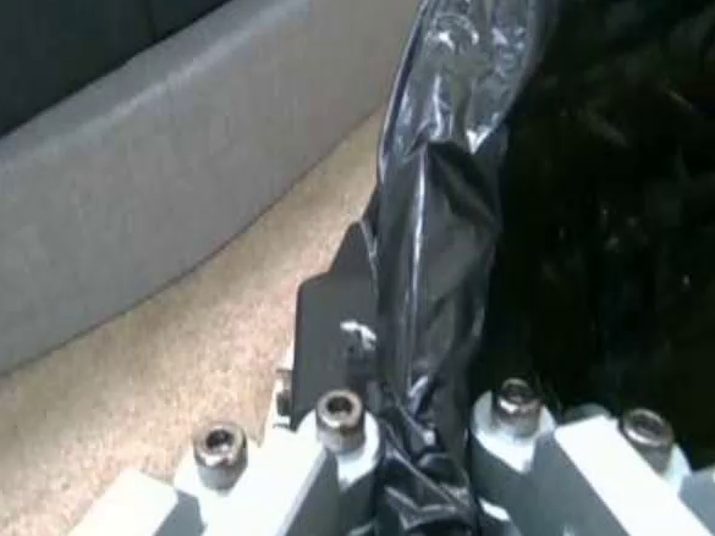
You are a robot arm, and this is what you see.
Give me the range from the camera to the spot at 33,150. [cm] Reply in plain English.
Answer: In camera coordinates, the spot at 33,150 has a depth of 43.8 cm.
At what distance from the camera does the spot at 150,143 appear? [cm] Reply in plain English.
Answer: Along the camera's viewing axis, the spot at 150,143 is 49.9 cm out.
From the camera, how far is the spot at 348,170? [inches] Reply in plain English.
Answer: Looking through the camera, the spot at 348,170 is about 27.3 in away.
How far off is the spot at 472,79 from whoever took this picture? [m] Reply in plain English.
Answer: Relative to the camera, the spot at 472,79 sits at a depth of 0.113 m.
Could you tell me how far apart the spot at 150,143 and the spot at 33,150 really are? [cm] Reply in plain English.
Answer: The vector from the spot at 150,143 to the spot at 33,150 has a length of 9.5 cm.
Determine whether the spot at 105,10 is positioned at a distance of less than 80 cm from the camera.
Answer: yep
